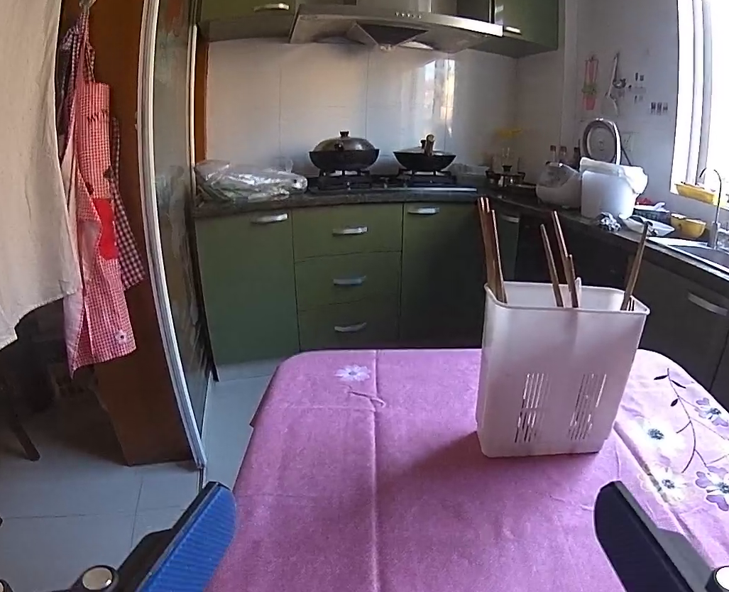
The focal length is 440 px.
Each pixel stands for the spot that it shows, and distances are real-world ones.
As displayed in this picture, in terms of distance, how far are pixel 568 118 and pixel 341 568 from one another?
7.495 ft

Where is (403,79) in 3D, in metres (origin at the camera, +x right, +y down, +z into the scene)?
(0.179, -1.196, 2.180)

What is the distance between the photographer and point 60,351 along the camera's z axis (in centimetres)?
164.5

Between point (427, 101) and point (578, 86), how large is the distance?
2.687 ft

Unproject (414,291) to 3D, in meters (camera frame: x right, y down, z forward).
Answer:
(0.226, -0.022, 1.995)

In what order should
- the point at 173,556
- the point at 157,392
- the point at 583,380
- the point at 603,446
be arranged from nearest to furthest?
the point at 173,556 < the point at 583,380 < the point at 603,446 < the point at 157,392

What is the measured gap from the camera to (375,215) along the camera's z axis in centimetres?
184.0

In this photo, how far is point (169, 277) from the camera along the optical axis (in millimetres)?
1314

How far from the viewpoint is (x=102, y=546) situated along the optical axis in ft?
3.288

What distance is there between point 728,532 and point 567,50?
7.607 ft

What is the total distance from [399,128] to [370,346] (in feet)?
3.867

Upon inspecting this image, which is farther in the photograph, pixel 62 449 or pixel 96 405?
pixel 96 405

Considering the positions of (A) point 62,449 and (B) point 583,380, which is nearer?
(B) point 583,380

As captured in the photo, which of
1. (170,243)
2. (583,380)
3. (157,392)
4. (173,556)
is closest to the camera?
(173,556)

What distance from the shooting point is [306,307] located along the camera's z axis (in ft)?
6.272

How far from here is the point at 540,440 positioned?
1.220 ft

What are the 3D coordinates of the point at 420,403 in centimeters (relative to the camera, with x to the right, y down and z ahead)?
(6.3, 12.1, 47.9)

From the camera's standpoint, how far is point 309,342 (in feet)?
6.474

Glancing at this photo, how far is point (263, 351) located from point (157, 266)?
889 millimetres

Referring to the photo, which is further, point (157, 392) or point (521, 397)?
point (157, 392)

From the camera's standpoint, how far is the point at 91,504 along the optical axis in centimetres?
116.3

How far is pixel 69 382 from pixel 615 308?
84.01 inches

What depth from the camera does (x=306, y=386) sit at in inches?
20.40
